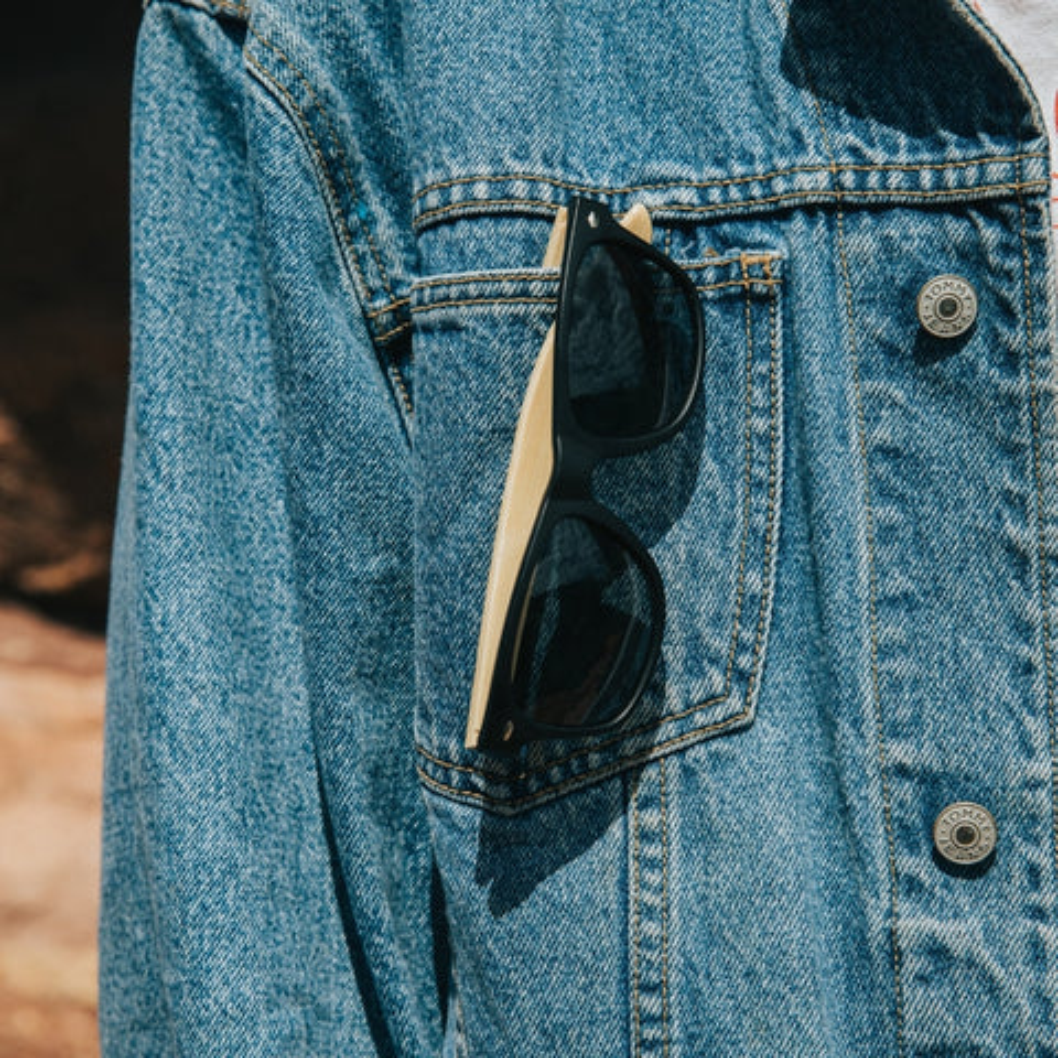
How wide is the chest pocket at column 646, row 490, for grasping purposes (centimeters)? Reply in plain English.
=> The width of the chest pocket at column 646, row 490 is 9.8 centimeters.
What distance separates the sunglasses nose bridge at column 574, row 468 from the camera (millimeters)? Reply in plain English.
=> From the lens, the sunglasses nose bridge at column 574, row 468 is about 448 millimeters away.
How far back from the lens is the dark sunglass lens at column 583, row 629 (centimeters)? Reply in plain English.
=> Seen from the camera, the dark sunglass lens at column 583, row 629 lies at a depth of 46.6 centimeters.
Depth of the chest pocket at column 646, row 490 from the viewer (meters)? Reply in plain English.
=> Looking through the camera, the chest pocket at column 646, row 490 is about 0.483 meters away.
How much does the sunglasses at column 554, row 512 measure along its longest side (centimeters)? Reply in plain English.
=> The estimate for the length of the sunglasses at column 554, row 512 is 13.7 centimeters.
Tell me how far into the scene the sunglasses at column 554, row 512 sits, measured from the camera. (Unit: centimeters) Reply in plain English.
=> In this image, the depth of the sunglasses at column 554, row 512 is roughly 44.6 centimeters.
